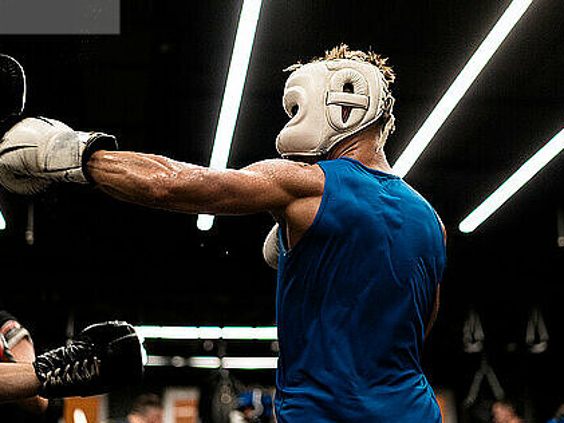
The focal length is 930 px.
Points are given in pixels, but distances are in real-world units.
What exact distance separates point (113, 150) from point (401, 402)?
799 mm

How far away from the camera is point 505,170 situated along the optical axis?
7.82 meters

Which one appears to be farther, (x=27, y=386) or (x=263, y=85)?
(x=263, y=85)

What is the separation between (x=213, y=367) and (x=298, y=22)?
13.0 m

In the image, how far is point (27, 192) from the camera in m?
2.02

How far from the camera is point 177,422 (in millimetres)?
17536

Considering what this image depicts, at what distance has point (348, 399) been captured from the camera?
6.23 feet

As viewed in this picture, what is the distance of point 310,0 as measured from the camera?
205 inches

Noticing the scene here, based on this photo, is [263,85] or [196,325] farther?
[196,325]

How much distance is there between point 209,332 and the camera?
14.5 metres

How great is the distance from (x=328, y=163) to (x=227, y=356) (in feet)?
49.5

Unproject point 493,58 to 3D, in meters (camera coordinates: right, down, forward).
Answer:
(1.33, -0.97, 5.80)

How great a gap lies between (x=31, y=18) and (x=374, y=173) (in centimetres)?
371

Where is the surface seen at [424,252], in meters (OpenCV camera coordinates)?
(0.32, 0.09, 2.09)

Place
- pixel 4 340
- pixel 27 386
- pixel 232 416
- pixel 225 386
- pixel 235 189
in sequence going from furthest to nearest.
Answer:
pixel 225 386 > pixel 232 416 > pixel 4 340 > pixel 27 386 > pixel 235 189

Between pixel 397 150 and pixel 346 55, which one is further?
pixel 397 150

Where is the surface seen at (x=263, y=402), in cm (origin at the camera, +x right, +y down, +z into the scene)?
(-22, 222, 1086)

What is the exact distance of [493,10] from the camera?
17.1 ft

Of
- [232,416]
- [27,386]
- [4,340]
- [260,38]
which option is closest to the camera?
[27,386]

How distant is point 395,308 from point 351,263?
14 centimetres

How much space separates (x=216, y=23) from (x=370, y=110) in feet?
11.0

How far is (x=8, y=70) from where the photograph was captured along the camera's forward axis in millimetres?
2199

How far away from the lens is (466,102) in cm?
656
